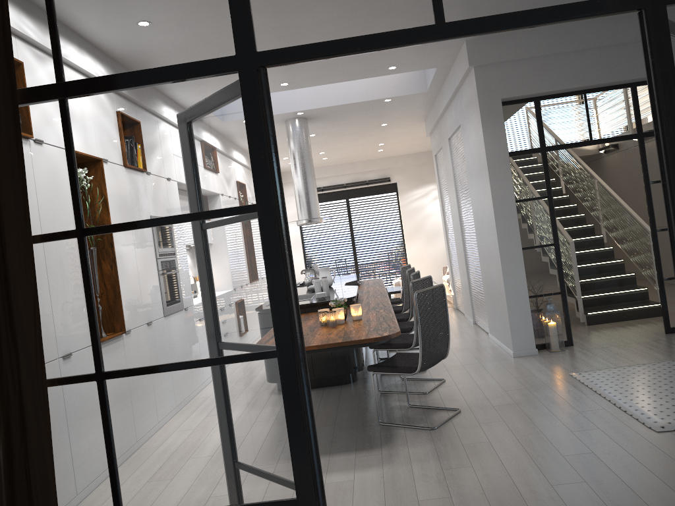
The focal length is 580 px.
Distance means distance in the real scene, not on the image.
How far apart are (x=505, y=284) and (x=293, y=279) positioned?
453cm

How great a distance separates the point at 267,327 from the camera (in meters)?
2.04

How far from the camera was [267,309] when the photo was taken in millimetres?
2042

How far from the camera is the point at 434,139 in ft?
32.4

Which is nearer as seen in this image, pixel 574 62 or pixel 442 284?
pixel 442 284

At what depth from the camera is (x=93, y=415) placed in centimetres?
207

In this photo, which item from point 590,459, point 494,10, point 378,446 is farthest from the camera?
point 378,446

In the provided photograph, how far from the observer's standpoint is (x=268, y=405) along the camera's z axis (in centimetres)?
204

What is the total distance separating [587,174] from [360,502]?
723cm

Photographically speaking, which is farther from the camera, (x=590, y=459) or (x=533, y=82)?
(x=533, y=82)

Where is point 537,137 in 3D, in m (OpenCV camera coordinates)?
(2.15, -1.08, 6.29)

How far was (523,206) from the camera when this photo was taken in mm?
6296

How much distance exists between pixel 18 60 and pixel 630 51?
590cm

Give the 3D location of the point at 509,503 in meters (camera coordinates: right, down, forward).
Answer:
(0.89, 1.37, 3.01)

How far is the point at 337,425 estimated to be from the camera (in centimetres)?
465

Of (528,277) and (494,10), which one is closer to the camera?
(494,10)

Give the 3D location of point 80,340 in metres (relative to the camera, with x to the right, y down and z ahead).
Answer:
(-0.91, 0.37, 2.08)

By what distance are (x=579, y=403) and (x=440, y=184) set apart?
6.16m

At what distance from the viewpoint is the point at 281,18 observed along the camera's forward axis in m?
2.04

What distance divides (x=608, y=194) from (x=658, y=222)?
2.19 metres

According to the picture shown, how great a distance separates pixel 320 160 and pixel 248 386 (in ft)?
38.1

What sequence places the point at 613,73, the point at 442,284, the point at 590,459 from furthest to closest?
the point at 613,73
the point at 442,284
the point at 590,459

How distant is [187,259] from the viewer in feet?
6.74
